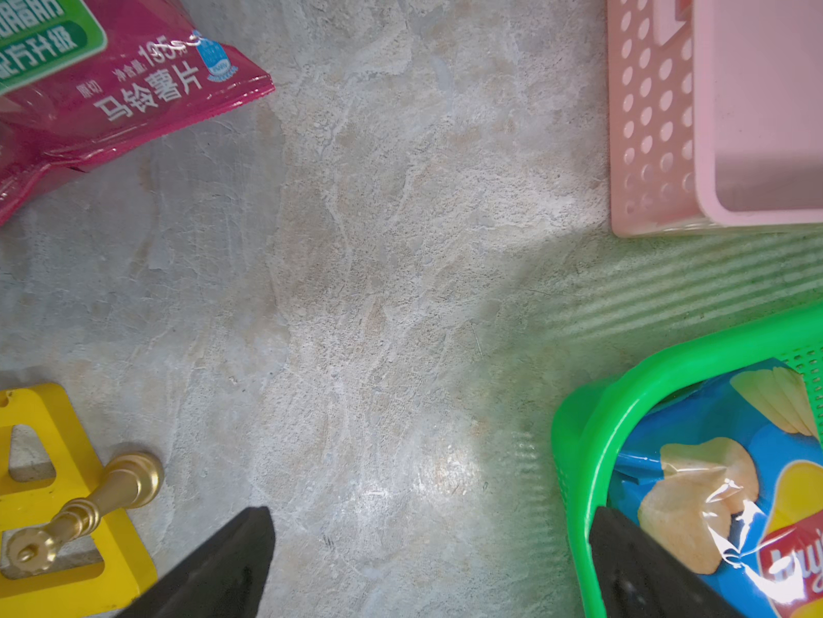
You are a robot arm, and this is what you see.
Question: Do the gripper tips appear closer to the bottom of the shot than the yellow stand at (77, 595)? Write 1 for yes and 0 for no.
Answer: 0

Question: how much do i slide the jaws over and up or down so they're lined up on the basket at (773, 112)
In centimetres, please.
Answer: 24.1 right, then 10.1 up

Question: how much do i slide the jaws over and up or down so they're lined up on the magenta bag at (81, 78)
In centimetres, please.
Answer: 14.7 left, then 10.7 up

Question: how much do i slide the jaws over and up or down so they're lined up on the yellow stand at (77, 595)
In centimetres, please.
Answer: 19.8 left, then 12.6 down

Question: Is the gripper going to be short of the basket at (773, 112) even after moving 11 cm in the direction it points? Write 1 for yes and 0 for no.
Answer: 1

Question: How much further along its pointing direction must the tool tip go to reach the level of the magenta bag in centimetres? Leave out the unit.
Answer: 10.9

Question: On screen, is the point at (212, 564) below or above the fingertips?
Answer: below

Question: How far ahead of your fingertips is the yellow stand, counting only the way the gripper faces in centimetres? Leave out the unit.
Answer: 4.4

